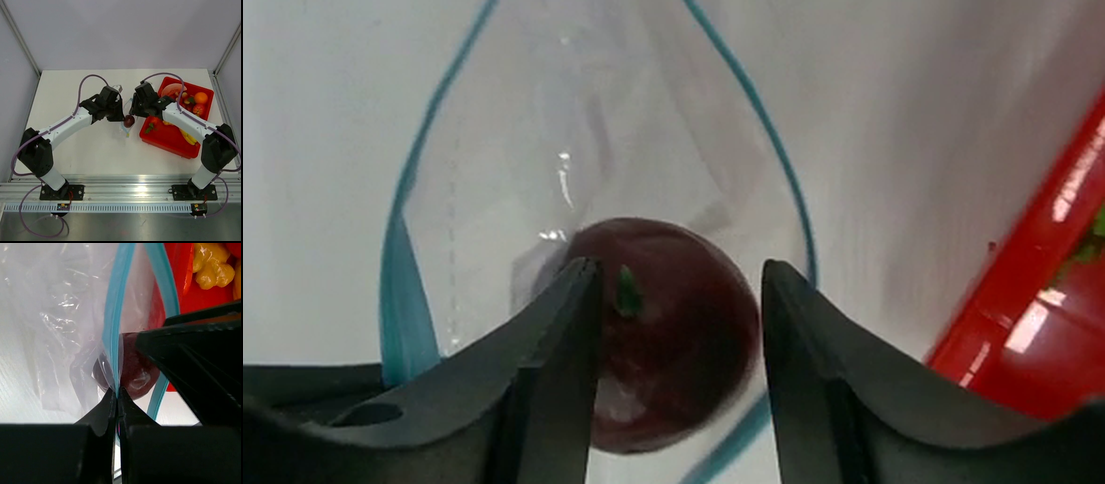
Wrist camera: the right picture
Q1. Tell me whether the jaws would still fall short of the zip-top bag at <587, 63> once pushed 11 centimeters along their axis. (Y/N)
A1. Y

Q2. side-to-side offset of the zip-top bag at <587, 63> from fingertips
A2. 3.9 centimeters left, roughly.

